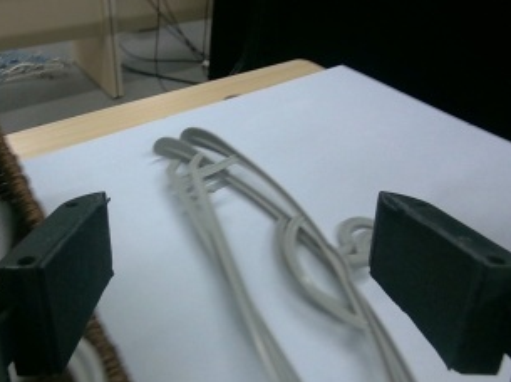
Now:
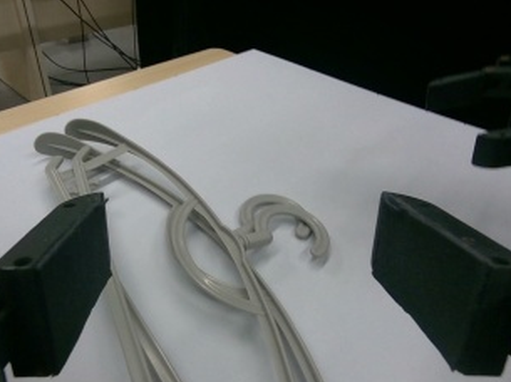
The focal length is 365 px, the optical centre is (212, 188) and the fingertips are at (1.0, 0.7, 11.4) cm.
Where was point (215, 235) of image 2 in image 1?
[320, 252]
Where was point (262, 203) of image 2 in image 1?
[359, 226]
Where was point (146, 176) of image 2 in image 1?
[252, 187]
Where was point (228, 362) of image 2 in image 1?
[337, 368]
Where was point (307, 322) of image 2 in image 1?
[406, 343]
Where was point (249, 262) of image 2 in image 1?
[353, 280]
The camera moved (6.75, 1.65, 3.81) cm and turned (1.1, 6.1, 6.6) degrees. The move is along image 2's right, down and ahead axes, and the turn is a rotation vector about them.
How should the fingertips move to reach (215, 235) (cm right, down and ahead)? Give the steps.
Match in image 1: (320, 252)
Lens distortion: small
Corrected for the turn = (320, 252) rotated by (-1.1, -6.1, -6.6) degrees = (286, 247)
Shift in x = 286 − 215 = 71 px
Pixels from centre = 286 − 212 = 74 px
Depth = (focal length × move right − pixels from centre × move ahead) / shift = (365 × 6.75 − 74 × 3.81) / 71 = (2463.75 − 281.94) / 71 = 2181.81 / 71 = 30.7 cm
Right of the camera = (x − centre x) × depth / focal length = (215 − 212) × 30.7 / 365 = 0.3 cm
Down from the camera = (y − centre y) × depth / focal length = (235 − 188) × 30.7 / 365 = 4.0 cm
Offset = (right, down, depth) − fingertips = (0.3, 4.0, 30.7) − (1.0, 0.7, 11.4) = (-0.7, 3.3, 19.3) cm
Would the fingertips close on that exact spot? no
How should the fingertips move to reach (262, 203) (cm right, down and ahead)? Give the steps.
Match in image 1: (359, 226)
Lens distortion: small
Corrected for the turn = (359, 226) rotated by (-1.1, -6.1, -6.6) degrees = (319, 217)
Shift in x = 319 − 262 = 57 px
Pixels from centre = 319 − 212 = 107 px
Depth = (focal length × move right − pixels from centre × move ahead) / shift = (365 × 6.75 − 107 × 3.81) / 57 = (2463.75 − 407.67) / 57 = 2056.08 / 57 = 36.1 cm
Right of the camera = (x − centre x) × depth / focal length = (262 − 212) × 36.1 / 365 = 4.9 cm
Down from the camera = (y − centre y) × depth / focal length = (203 − 188) × 36.1 / 365 = 1.5 cm
Offset = (right, down, depth) − fingertips = (4.9, 1.5, 36.1) − (1.0, 0.7, 11.4) = (3.9, 0.8, 24.7) cm
Would the fingertips close on that exact spot? no
